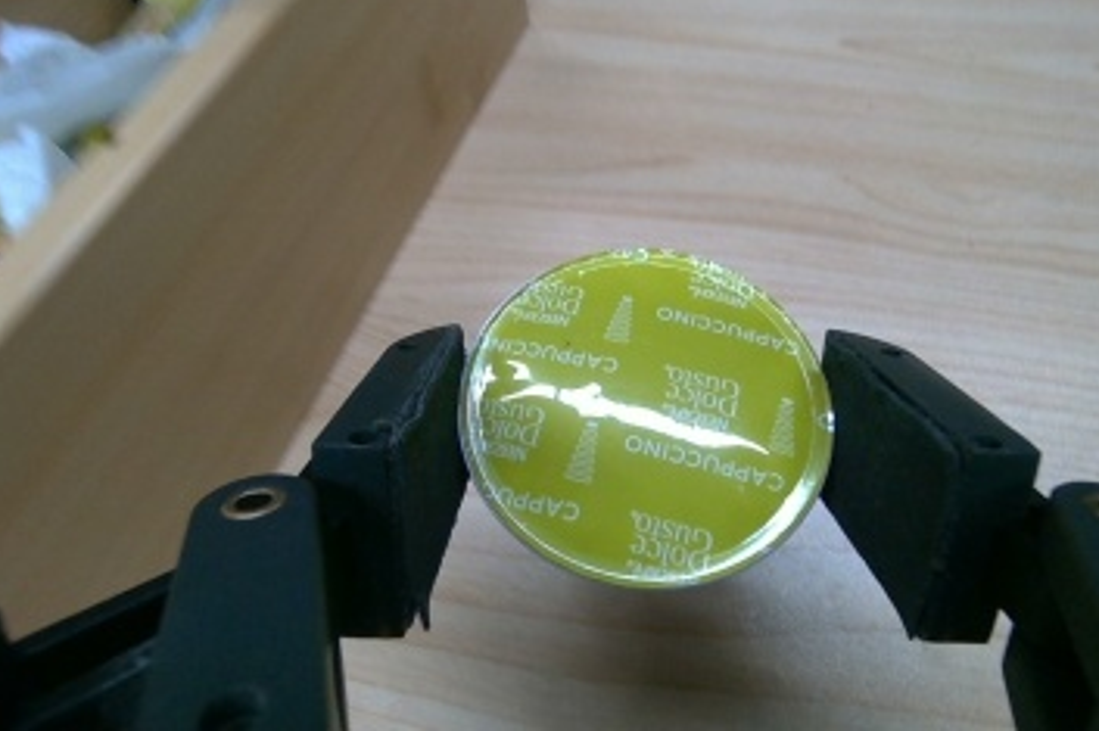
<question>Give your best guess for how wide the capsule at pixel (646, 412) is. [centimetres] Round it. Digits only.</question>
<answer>5</answer>
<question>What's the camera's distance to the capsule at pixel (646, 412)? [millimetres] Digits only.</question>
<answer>84</answer>
